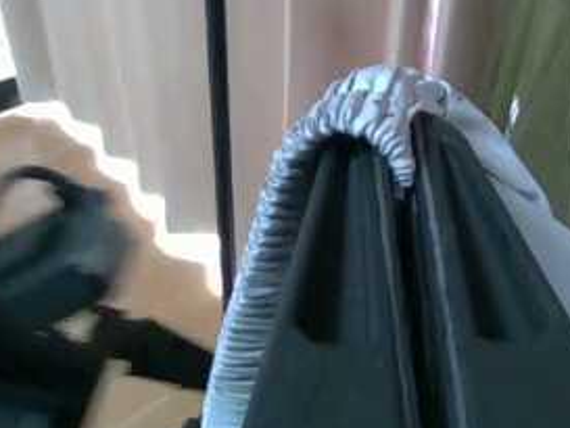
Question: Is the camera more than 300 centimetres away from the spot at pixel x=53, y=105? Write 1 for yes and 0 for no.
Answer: 0

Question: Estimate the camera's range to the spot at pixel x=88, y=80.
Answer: 133.4 centimetres

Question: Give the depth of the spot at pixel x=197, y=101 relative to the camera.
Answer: 110.7 centimetres

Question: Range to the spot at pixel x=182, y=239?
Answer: 134.7 centimetres

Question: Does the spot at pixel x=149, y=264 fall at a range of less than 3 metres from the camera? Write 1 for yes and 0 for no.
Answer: 1

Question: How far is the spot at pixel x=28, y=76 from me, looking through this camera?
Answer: 156.4 centimetres

